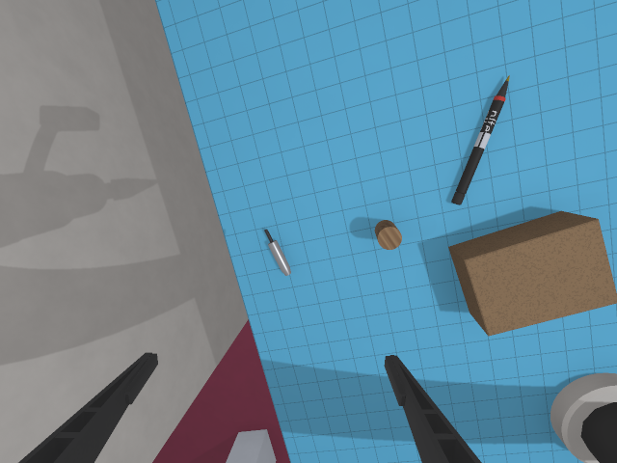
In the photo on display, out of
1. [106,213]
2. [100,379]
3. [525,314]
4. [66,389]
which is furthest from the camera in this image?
[106,213]

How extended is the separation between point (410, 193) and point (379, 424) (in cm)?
24.9

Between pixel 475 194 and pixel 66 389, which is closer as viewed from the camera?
pixel 475 194

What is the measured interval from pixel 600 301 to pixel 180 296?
798 millimetres

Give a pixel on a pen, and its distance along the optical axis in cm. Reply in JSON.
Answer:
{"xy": [480, 144], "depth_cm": 25.9}

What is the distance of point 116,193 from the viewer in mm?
662

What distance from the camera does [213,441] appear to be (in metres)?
1.50

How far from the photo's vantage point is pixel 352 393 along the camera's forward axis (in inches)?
13.10

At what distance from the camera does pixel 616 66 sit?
0.797ft

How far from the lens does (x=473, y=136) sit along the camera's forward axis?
0.27m

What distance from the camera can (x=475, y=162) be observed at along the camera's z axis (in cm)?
26.3

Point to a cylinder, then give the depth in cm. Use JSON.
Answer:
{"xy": [388, 234], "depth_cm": 25.9}

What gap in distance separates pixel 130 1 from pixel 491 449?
3.993 feet

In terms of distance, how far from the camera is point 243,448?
1.37m

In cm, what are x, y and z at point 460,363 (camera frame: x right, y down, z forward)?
(15.0, 13.0, 31.0)

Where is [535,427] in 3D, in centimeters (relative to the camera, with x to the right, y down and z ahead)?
(22.7, 19.6, 31.3)

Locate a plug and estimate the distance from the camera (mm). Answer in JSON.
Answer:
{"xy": [279, 255], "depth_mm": 302}

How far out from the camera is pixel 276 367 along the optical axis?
0.34 meters

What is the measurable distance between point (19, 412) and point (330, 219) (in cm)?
49.1

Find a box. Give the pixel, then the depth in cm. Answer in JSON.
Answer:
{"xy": [535, 272], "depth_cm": 24.1}

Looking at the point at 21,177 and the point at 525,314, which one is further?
the point at 21,177
